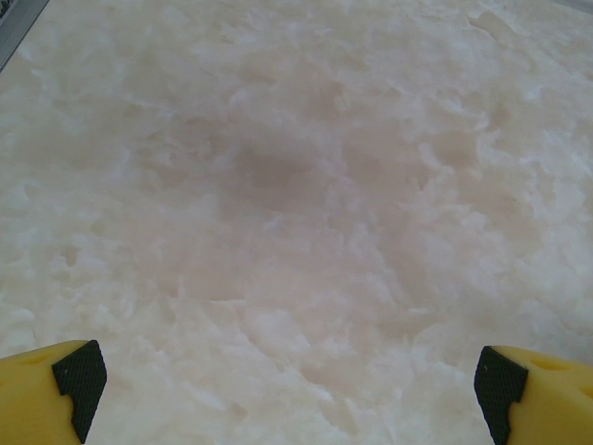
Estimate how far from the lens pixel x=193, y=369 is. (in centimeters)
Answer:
23.5 centimeters
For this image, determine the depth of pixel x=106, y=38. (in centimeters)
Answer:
29.9 centimeters
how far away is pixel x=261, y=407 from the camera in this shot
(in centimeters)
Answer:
23.4 centimeters
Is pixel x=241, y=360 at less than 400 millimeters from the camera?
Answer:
yes
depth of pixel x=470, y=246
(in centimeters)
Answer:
28.6 centimeters
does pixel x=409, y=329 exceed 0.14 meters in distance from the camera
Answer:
yes
